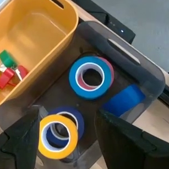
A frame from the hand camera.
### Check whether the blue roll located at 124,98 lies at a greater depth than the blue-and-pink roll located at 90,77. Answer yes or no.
No.

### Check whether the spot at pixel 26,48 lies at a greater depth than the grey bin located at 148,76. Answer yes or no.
Yes.

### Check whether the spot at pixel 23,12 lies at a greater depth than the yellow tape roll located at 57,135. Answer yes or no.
Yes.

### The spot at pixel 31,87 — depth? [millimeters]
297 millimeters.

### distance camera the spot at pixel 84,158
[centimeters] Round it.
29 centimeters.

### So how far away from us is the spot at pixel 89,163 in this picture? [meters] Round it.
0.23 meters.

